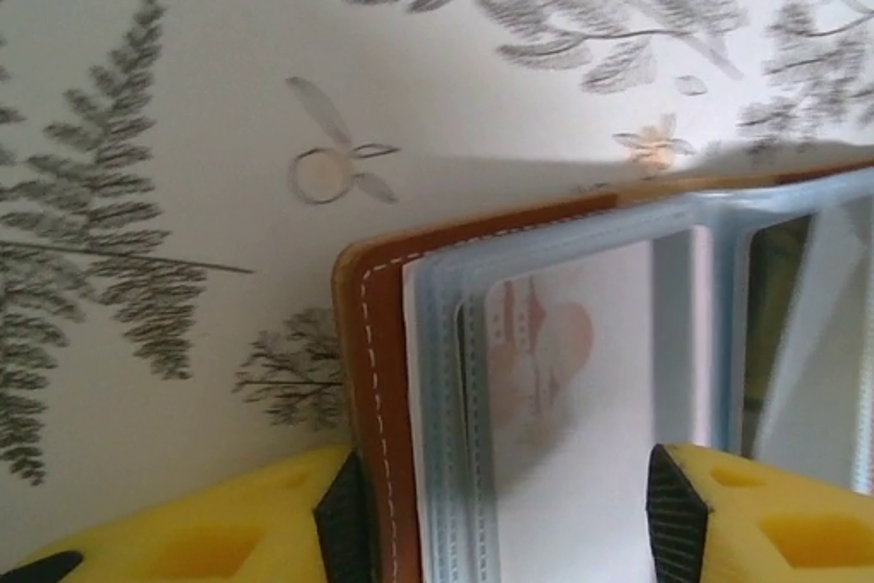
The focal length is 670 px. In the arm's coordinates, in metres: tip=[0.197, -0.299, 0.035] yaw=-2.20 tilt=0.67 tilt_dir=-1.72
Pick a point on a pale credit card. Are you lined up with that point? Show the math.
Pale credit card: pixel (581, 436)
Spot straight below the gripper: (469, 443)
Offset right in the picture ≈ 0.025 m
Offset up in the picture ≈ -0.007 m
Picture right, in the arm's axes = (cos(yaw), sin(yaw)) = (cos(-2.20), sin(-2.20)) = (-0.589, -0.808)
Picture up, in the arm's axes = (-sin(yaw), cos(yaw)) = (0.808, -0.589)
Move = offset right × picture right + offset up × picture up = 0.025 × (-0.589, -0.808) + (-0.007) × (0.808, -0.589) = (-0.020, -0.016) m
Goal = tip + move = (0.197, -0.299) + (-0.020, -0.016) = (0.177, -0.315) m
Length of the move = √((-0.020)² + (-0.016)²) = 0.026 m
Lined up (within 0.02 m)? 0.026 ≥ 0.02, so no
